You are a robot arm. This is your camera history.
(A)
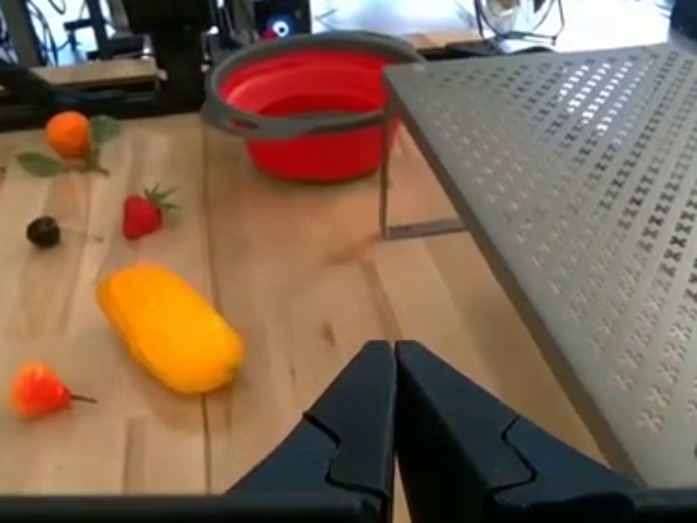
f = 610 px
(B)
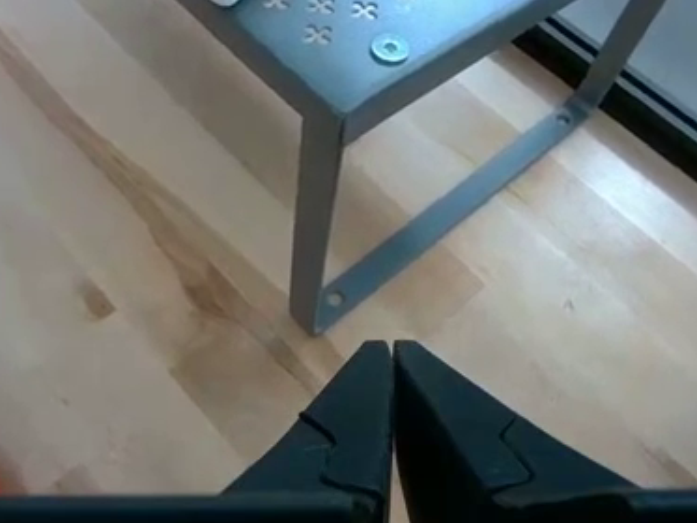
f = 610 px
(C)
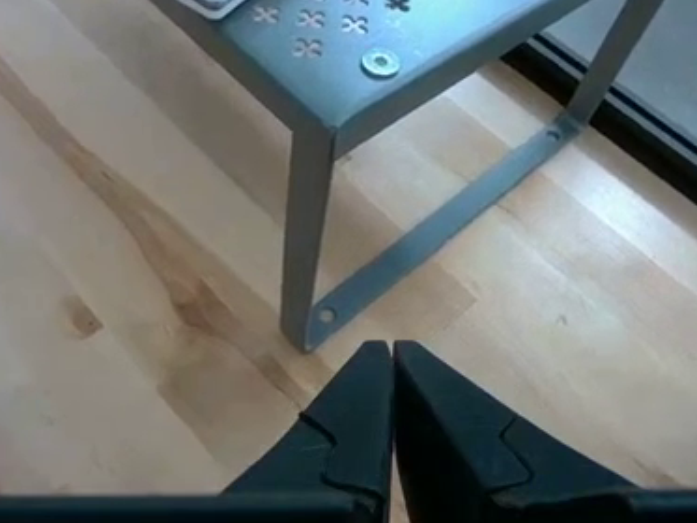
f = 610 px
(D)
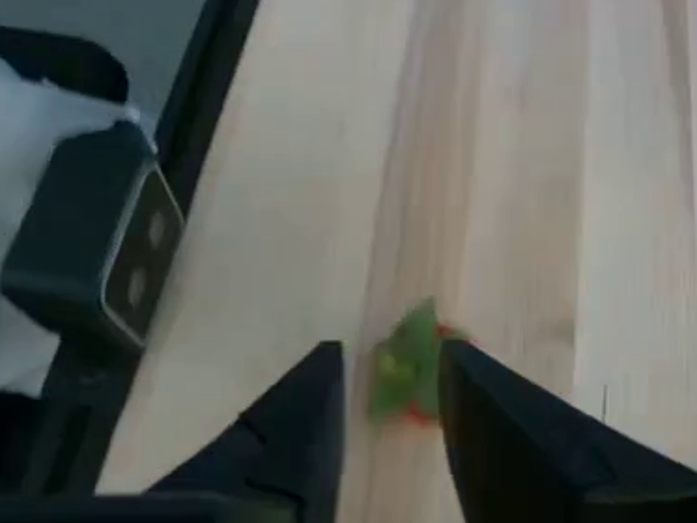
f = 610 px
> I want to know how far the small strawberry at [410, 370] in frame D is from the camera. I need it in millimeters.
197
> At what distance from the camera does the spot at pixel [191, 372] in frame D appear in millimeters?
189
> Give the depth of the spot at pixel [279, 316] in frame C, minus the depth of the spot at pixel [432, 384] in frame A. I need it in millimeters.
176
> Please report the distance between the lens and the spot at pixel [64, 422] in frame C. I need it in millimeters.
227
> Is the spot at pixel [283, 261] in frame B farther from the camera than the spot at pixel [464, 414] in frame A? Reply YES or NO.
YES
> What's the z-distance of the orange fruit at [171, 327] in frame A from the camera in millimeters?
352
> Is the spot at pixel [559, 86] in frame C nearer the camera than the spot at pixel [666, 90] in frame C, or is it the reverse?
spot at pixel [559, 86] in frame C
